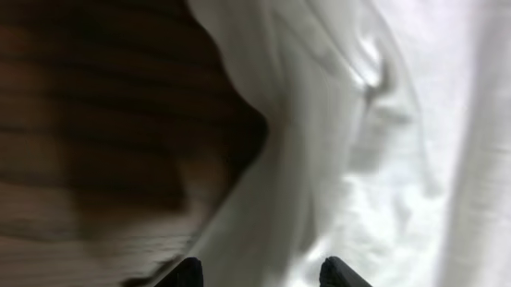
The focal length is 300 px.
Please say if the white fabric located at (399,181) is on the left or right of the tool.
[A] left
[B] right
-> B
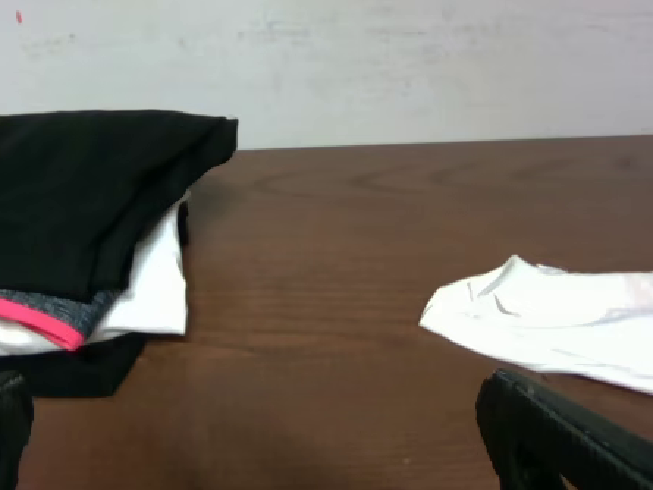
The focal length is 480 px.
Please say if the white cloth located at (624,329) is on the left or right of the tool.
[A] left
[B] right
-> B
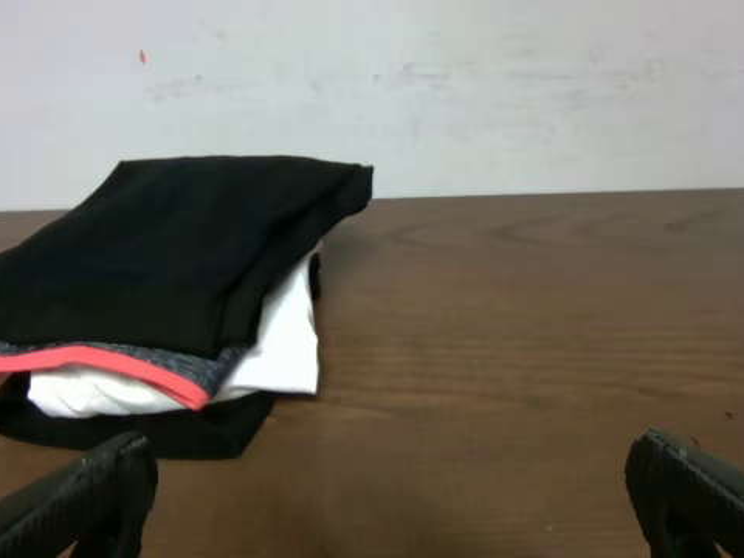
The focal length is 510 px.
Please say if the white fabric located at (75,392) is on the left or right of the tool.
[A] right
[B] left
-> B
